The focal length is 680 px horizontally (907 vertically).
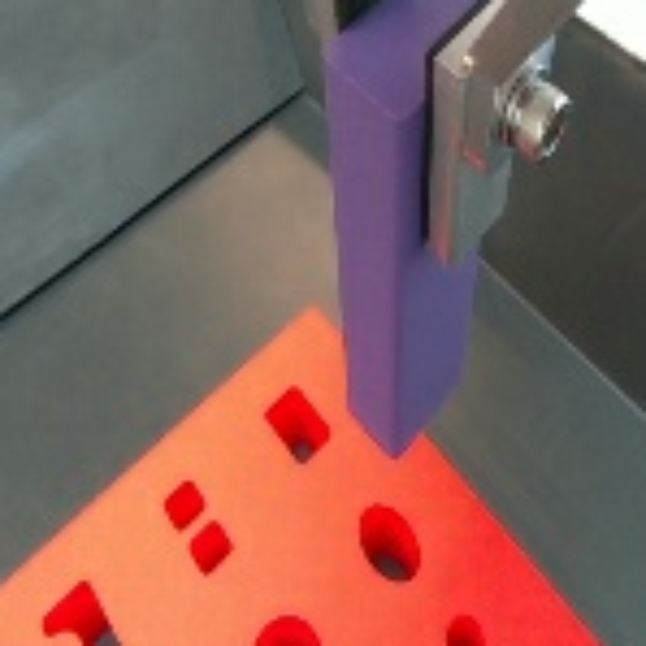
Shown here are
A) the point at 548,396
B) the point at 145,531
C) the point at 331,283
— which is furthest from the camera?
the point at 331,283

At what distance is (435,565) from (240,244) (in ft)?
0.838

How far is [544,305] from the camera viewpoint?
0.469m

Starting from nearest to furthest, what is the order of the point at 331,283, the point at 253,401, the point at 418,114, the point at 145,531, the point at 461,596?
the point at 418,114 < the point at 461,596 < the point at 145,531 < the point at 253,401 < the point at 331,283

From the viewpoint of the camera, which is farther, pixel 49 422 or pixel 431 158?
pixel 49 422

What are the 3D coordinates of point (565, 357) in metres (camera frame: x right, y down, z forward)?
(0.167, 0.018, 0.455)

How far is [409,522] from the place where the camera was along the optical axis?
35.6 centimetres

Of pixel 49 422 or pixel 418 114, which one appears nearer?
pixel 418 114

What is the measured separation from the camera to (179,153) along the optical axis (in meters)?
0.552

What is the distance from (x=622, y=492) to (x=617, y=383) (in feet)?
0.198

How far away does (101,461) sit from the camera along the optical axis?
443 mm

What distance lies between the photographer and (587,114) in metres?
0.402

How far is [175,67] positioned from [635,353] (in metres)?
0.384

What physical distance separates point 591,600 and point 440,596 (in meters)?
0.106

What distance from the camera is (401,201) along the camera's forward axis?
13.7 cm

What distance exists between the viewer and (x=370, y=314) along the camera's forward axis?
16.7 centimetres

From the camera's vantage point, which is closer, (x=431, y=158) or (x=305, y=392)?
(x=431, y=158)

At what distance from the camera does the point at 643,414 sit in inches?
16.92

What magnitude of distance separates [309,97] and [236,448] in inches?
11.60

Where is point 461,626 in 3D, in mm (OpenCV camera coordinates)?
(70, 114, 335)

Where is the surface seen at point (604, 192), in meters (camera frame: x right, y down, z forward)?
(0.176, -0.061, 0.408)

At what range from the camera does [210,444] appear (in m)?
0.386

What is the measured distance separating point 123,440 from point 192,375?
54mm
